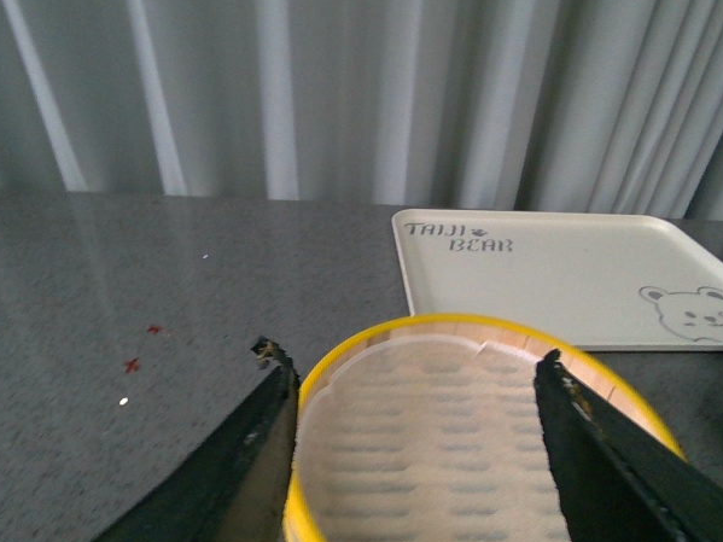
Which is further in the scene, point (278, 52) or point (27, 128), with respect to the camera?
point (27, 128)

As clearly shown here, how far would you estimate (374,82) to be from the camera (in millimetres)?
614

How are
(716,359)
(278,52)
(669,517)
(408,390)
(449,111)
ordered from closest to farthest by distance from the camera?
(669,517), (408,390), (716,359), (278,52), (449,111)

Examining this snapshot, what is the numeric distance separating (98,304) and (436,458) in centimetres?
34.9

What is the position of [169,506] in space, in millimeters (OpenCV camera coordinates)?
(-25, 30, 62)

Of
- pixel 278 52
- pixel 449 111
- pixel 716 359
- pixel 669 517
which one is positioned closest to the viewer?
pixel 669 517

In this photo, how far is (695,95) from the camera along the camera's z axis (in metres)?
0.605

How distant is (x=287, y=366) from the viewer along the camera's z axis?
94 millimetres

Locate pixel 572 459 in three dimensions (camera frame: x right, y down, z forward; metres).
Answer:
(0.037, 0.033, 0.083)

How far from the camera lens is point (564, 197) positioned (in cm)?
69.2

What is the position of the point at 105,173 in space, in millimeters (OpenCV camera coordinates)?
(-358, -137, 678)

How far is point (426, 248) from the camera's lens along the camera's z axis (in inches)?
23.50

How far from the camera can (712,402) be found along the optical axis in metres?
0.381

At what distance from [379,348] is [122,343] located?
0.745 ft

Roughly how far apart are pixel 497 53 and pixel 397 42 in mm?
124

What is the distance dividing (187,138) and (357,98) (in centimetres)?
23.0

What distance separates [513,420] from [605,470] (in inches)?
10.57

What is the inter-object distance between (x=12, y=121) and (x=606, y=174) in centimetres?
81.1

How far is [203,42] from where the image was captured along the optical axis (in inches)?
23.26

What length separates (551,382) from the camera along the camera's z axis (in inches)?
3.60

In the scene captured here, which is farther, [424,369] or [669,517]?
[424,369]

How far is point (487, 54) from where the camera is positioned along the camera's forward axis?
1.952 feet

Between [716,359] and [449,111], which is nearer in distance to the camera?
[716,359]
